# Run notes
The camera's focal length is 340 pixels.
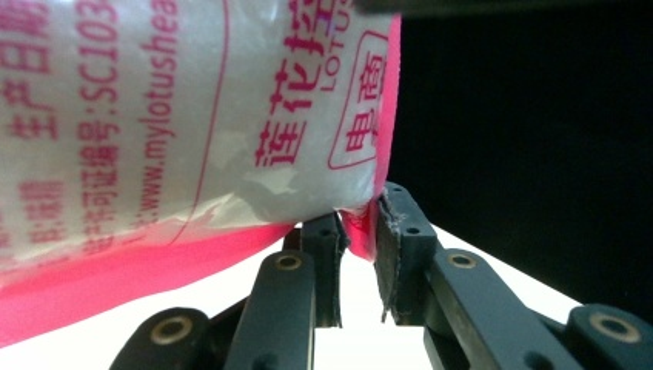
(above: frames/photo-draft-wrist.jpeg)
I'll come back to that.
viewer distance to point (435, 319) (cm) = 7.3
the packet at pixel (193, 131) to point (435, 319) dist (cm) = 6.2
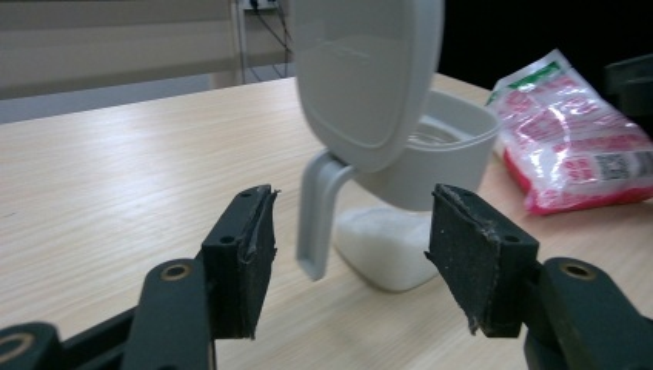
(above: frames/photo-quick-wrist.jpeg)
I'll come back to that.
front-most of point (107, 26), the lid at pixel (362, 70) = lid at pixel (362, 70)
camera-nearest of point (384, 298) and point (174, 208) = point (384, 298)
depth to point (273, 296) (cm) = 20.3
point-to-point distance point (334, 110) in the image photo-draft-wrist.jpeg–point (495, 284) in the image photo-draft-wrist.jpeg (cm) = 4.6
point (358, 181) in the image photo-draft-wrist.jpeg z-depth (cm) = 8.2
